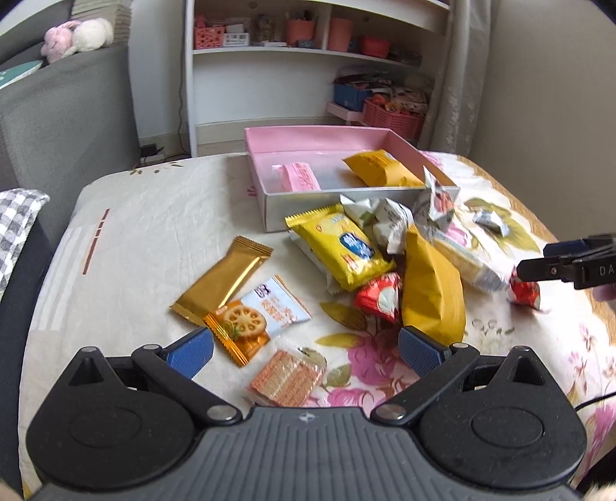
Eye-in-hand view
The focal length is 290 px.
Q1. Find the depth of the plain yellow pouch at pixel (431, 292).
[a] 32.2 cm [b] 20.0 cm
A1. b

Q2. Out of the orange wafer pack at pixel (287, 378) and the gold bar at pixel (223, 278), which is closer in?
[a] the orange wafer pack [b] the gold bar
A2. a

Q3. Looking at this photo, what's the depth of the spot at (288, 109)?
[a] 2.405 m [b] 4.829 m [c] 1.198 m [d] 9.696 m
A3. c

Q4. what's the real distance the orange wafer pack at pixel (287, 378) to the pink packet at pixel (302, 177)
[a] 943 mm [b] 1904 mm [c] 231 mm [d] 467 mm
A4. c

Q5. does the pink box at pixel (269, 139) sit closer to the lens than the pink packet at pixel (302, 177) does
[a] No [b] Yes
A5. a

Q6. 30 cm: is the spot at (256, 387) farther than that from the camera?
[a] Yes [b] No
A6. b

